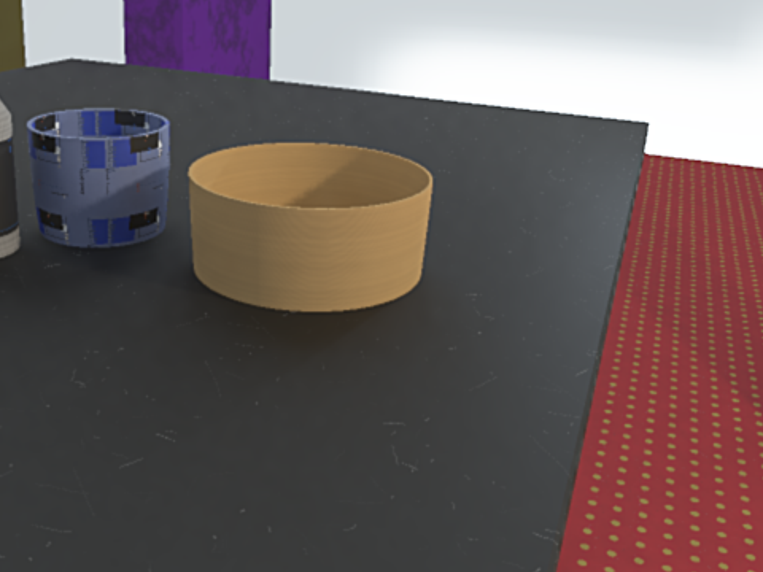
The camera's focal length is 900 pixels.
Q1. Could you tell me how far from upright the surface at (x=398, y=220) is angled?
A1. 2 deg

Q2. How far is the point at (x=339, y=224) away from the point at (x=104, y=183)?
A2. 195 mm

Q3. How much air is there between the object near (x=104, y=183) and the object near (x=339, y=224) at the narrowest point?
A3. 39 mm

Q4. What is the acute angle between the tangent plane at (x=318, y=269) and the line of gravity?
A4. 3 deg

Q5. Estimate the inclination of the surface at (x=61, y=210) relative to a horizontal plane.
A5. 86 deg

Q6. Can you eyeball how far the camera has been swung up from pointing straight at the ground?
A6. 67 deg

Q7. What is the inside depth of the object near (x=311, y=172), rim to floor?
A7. 64 mm

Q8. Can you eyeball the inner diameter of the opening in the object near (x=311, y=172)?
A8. 166 mm

